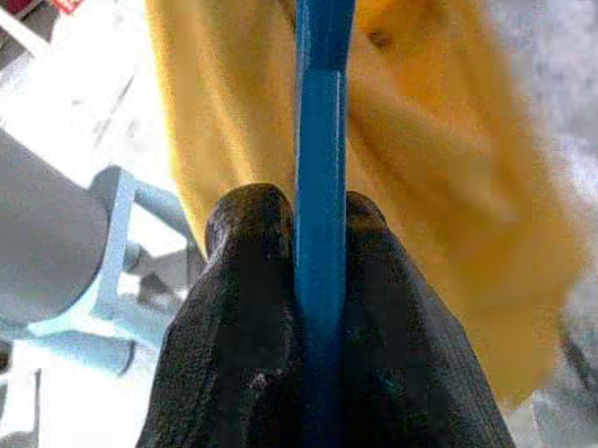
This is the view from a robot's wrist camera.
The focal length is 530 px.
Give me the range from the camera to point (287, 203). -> It's 8.6 cm away.
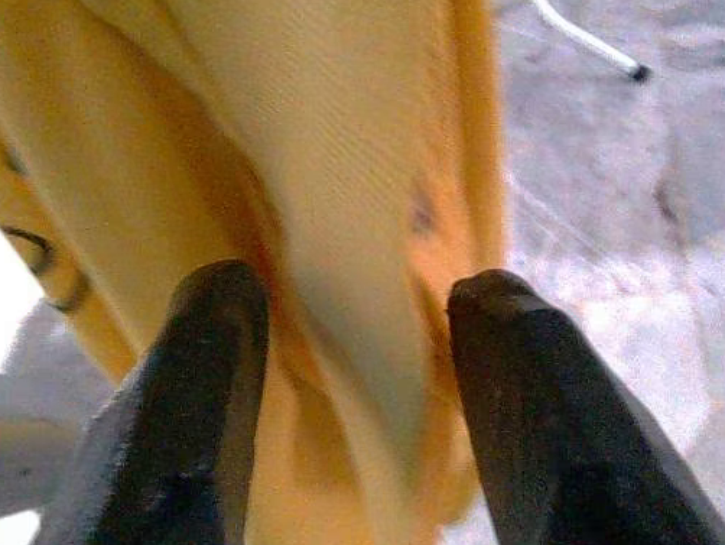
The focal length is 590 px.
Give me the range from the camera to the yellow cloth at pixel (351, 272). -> It's 8.5 cm away.
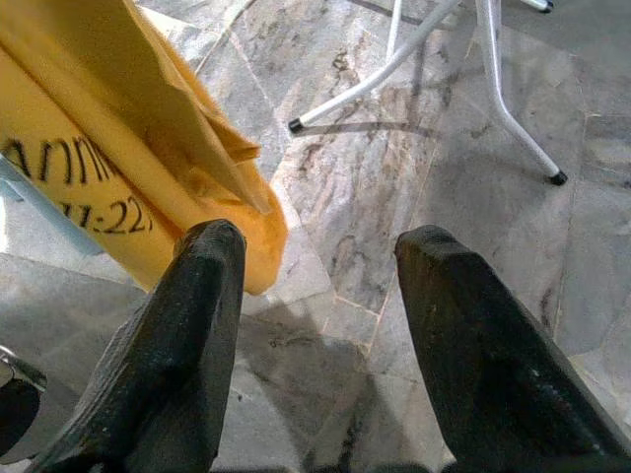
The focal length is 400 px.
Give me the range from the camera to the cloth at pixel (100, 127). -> It's 18.7 cm away.
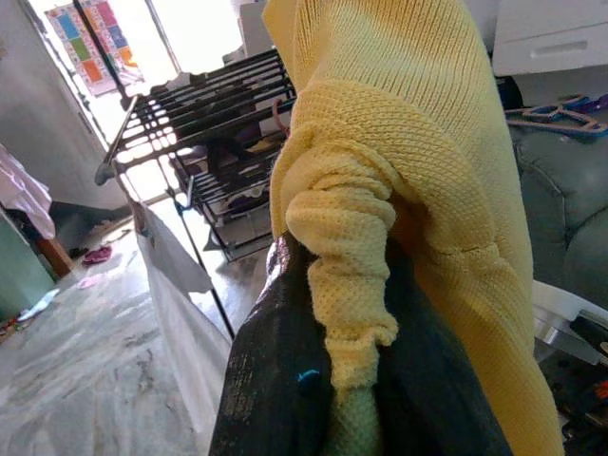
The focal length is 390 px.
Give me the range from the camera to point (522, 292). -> It's 9.1 cm away.
